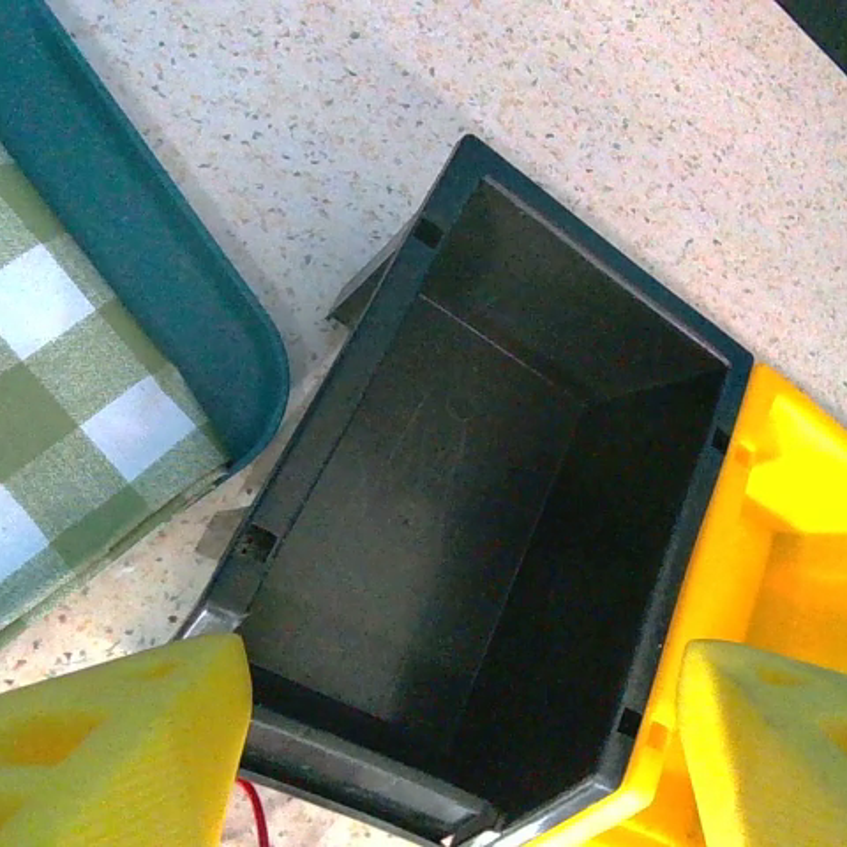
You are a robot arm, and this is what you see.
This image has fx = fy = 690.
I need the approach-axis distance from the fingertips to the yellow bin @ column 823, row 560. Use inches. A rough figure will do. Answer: 7
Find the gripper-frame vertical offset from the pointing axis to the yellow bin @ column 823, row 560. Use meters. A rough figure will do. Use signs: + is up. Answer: -0.11
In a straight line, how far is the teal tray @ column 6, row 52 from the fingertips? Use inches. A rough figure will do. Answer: 9
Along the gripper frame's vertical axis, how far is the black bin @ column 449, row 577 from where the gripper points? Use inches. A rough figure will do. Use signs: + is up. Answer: -4
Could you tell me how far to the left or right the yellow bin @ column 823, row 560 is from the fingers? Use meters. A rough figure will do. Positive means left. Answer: -0.16
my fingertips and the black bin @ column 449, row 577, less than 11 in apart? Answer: yes
